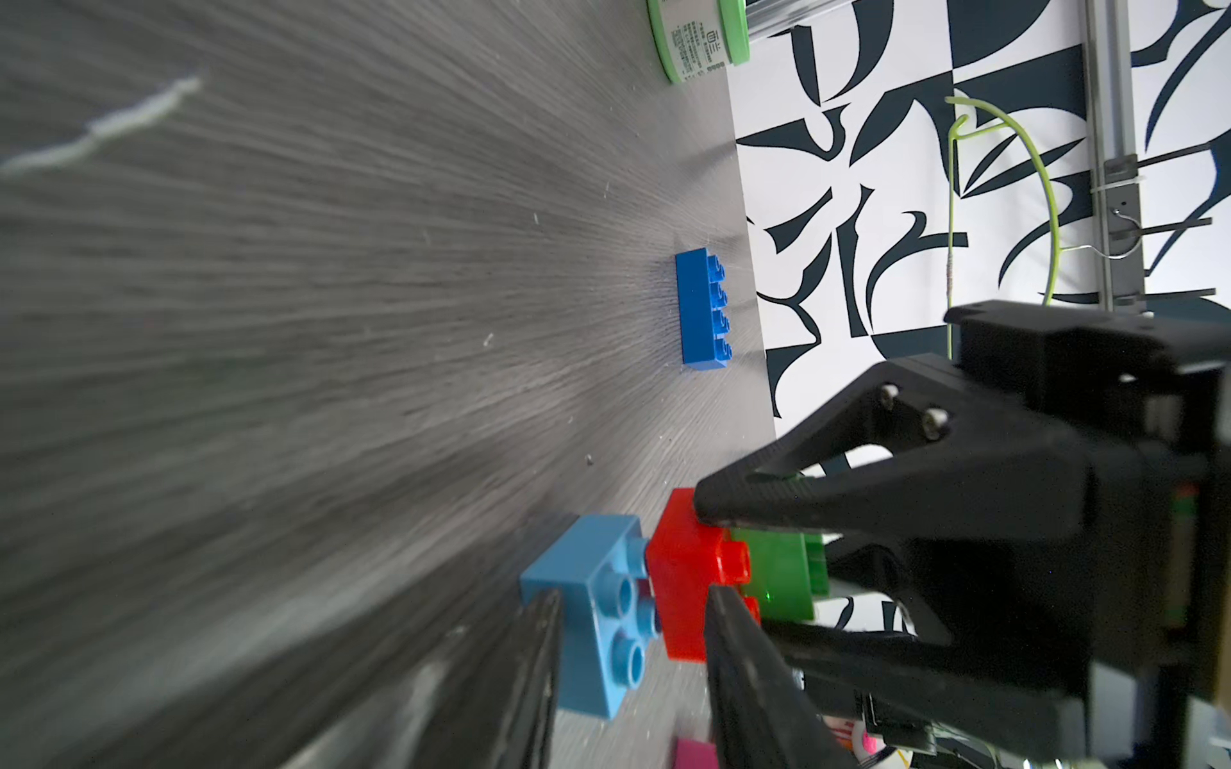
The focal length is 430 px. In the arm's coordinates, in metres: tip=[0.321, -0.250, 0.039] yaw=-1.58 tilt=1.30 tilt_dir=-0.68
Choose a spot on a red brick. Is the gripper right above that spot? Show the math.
Red brick: at (686, 572)
Going straight down, the gripper lands at: (619, 614)
Gap right in the image ≈ 0.009 m
Gap up in the image ≈ 0.008 m
Image right, in the arm's axes = (cos(yaw), sin(yaw)) = (cos(-1.58), sin(-1.58)) = (-0.009, -1.000)
Image up, in the arm's axes = (-sin(yaw), cos(yaw)) = (1.000, -0.009)
Move = gap right × image right + gap up × image up = 0.009 × (-0.009, -1.000) + 0.008 × (1.000, -0.009) = (0.008, -0.009) m
Target = tip + move = (0.321, -0.250) + (0.008, -0.009) = (0.329, -0.259) m
Distance to move = √(0.008² + (-0.009)²) = 0.012 m
Lined up (within 0.02 m)? 0.012 < 0.02, so yes
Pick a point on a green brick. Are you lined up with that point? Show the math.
Green brick: at (779, 578)
Going straight down, the gripper lands at: (619, 614)
Gap right in the image ≈ 0.027 m
Gap up in the image ≈ 0.006 m
Image right, in the arm's axes = (cos(yaw), sin(yaw)) = (cos(-1.58), sin(-1.58)) = (-0.009, -1.000)
Image up, in the arm's axes = (-sin(yaw), cos(yaw)) = (1.000, -0.009)
Move = gap right × image right + gap up × image up = 0.027 × (-0.009, -1.000) + 0.006 × (1.000, -0.009) = (0.006, -0.027) m
Target = tip + move = (0.321, -0.250) + (0.006, -0.027) = (0.327, -0.277) m
Distance to move = √(0.006² + (-0.027)²) = 0.028 m
Lined up (within 0.02 m)? 0.028 ≥ 0.02, so no
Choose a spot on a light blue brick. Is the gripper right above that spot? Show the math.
Light blue brick: at (592, 598)
Going straight down, the gripper lands at: (619, 614)
Gap right in the image ≈ -0.007 m
Gap up in the image ≈ 0.003 m
Image right, in the arm's axes = (cos(yaw), sin(yaw)) = (cos(-1.58), sin(-1.58)) = (-0.009, -1.000)
Image up, in the arm's axes = (-sin(yaw), cos(yaw)) = (1.000, -0.009)
Move = gap right × image right + gap up × image up = -0.007 × (-0.009, -1.000) + 0.003 × (1.000, -0.009) = (0.003, 0.007) m
Target = tip + move = (0.321, -0.250) + (0.003, 0.007) = (0.324, -0.243) m
Distance to move = √(0.003² + 0.007²) = 0.008 m
Lined up (within 0.02 m)? 0.008 < 0.02, so yes
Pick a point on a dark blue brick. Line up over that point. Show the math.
Dark blue brick: at (700, 311)
Going straight down, the gripper lands at: (619, 614)
Gap right in the image ≈ 0.114 m
Gap up in the image ≈ 0.131 m
Image right, in the arm's axes = (cos(yaw), sin(yaw)) = (cos(-1.58), sin(-1.58)) = (-0.009, -1.000)
Image up, in the arm's axes = (-sin(yaw), cos(yaw)) = (1.000, -0.009)
Move = gap right × image right + gap up × image up = 0.114 × (-0.009, -1.000) + 0.131 × (1.000, -0.009) = (0.130, -0.115) m
Target = tip + move = (0.321, -0.250) + (0.130, -0.115) = (0.451, -0.365) m
Distance to move = √(0.130² + (-0.115)²) = 0.174 m
Lined up already (within 0.02 m)? 0.174 ≥ 0.02, so no
